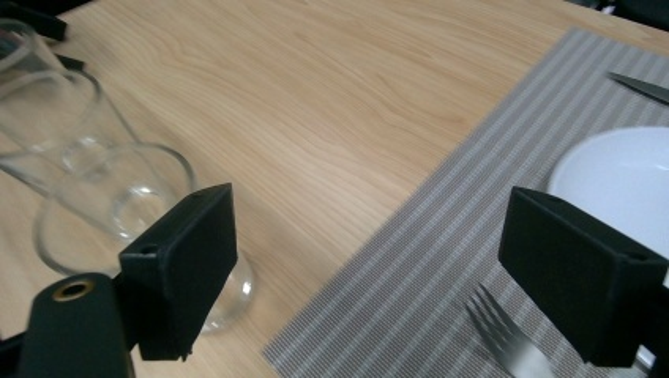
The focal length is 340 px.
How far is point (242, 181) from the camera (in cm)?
27.5
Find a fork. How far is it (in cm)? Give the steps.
Position in the image: (505, 344)
Endpoints: (492, 354), (520, 328)
Size in the image = sqrt((520 - 492)^2 + (354 - 328)^2) = 38 px
Actual size ≈ 2.3 cm
Depth = focal length * actual size / size in the image = 340 * 2.3 / 38 = 20.6 cm
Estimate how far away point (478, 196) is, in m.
0.257
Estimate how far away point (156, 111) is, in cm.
32.9
